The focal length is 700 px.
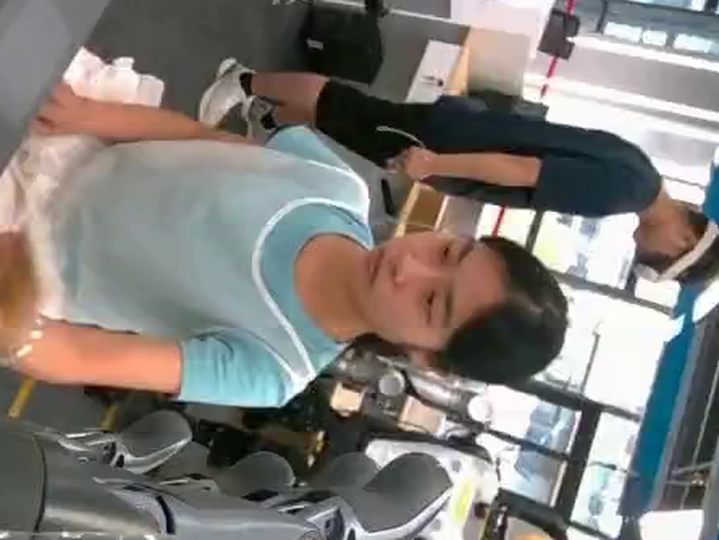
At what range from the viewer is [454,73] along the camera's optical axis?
3.078 meters

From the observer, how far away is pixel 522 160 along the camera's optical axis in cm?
217.7

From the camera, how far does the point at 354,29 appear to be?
3.104 metres

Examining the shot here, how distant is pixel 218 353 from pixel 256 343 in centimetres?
5.7

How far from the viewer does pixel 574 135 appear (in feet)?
7.160

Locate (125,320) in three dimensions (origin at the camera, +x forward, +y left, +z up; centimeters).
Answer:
(98.6, 34.3, -7.4)

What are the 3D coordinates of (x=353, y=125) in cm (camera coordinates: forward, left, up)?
(248.4, 3.2, 50.7)

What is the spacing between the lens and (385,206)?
118.97 inches

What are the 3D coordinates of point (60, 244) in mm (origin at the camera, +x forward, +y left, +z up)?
(961, 431, 36)

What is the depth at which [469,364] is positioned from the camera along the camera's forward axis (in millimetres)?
816

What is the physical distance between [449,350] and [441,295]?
0.066 meters

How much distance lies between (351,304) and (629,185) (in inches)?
59.14

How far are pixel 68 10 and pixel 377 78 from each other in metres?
2.640

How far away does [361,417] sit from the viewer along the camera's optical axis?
2269 millimetres

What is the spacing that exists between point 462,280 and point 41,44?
1.627ft

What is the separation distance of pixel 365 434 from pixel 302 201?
1404 millimetres

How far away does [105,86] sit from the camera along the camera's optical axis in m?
0.991

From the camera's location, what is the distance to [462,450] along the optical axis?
84.85 inches
